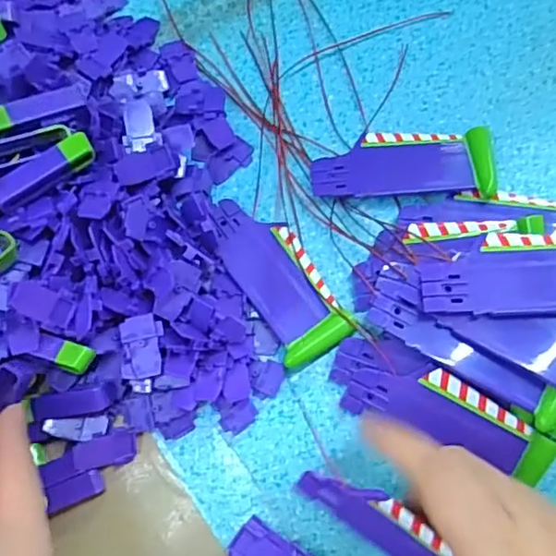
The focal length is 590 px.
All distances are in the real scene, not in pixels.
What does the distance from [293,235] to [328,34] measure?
11.8 cm

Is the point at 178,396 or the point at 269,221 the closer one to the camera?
the point at 178,396

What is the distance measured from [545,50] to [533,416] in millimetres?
196

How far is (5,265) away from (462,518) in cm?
19.9

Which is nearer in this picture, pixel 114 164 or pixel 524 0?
pixel 114 164

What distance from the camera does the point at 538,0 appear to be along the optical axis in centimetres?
32.6

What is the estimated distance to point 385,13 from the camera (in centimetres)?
32.7

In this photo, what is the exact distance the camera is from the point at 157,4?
0.330m

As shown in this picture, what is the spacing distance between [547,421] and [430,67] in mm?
189

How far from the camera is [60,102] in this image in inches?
10.21

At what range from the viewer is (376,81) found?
1.033 feet

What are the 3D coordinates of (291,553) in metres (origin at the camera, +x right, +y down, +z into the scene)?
(0.006, 0.118, 0.254)

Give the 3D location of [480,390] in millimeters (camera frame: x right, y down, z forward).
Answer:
(88, 49, 256)

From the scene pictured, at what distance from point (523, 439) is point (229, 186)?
0.181 m

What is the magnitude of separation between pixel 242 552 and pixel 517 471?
0.402ft

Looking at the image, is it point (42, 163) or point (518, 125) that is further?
point (518, 125)

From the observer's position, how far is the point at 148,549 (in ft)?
0.874

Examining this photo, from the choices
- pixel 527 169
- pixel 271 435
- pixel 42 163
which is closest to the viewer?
pixel 42 163

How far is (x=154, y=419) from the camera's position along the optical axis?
10.50 inches

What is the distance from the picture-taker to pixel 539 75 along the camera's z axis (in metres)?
0.315

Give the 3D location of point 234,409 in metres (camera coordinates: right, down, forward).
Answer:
(-0.020, 0.060, 0.271)

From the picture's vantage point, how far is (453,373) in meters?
0.259

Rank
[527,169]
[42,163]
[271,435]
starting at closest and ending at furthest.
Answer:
[42,163] → [271,435] → [527,169]
